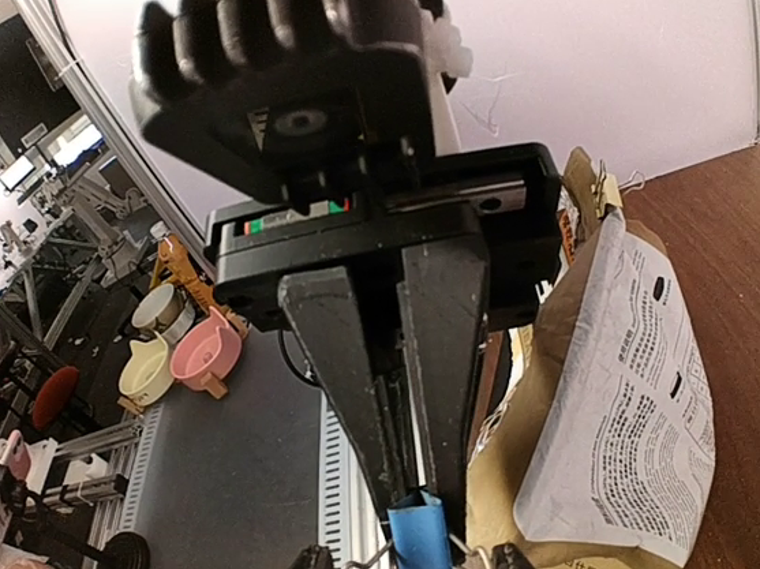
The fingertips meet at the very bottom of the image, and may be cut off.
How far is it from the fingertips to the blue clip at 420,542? Roughly 0.6 centimetres.
